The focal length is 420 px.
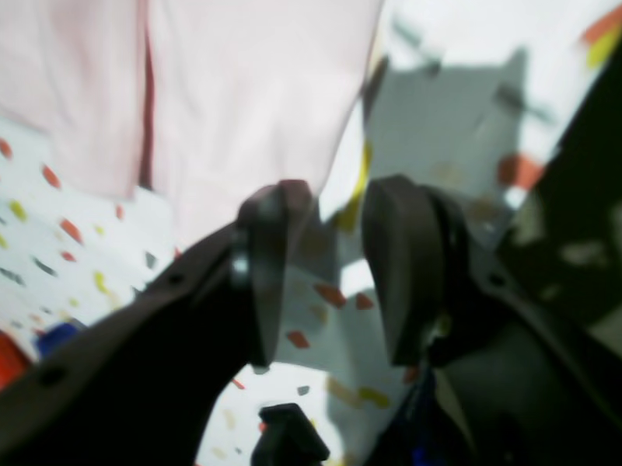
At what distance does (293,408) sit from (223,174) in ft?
0.32

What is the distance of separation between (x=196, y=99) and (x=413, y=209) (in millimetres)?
78

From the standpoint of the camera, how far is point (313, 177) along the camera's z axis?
12.0cm

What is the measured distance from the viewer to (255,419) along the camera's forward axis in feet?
0.61

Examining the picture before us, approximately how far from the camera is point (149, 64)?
130 millimetres

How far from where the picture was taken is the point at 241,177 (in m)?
0.13

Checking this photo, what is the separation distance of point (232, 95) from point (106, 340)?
7.8cm

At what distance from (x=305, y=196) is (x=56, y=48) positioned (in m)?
0.10

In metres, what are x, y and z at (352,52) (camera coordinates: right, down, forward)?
(0.010, -0.042, 0.100)

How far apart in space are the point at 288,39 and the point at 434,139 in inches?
1.70

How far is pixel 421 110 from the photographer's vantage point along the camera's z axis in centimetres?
9.7

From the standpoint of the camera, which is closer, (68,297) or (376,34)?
(376,34)

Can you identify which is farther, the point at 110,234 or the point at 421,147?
the point at 110,234

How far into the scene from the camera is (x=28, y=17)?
14.8cm

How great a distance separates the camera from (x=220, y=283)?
3.39 inches

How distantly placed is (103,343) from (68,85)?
120 millimetres

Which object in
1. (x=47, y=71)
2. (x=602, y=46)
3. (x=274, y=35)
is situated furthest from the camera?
(x=47, y=71)

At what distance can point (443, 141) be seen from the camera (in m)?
0.10

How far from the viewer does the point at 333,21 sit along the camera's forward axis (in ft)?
0.32

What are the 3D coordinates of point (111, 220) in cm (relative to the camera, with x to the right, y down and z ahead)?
(-7.9, -0.5, 17.7)

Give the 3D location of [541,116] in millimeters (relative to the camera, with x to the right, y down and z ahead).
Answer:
(49, -24, 86)

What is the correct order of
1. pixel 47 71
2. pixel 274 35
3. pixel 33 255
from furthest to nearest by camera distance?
pixel 33 255 → pixel 47 71 → pixel 274 35

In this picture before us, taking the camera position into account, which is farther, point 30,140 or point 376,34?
point 30,140
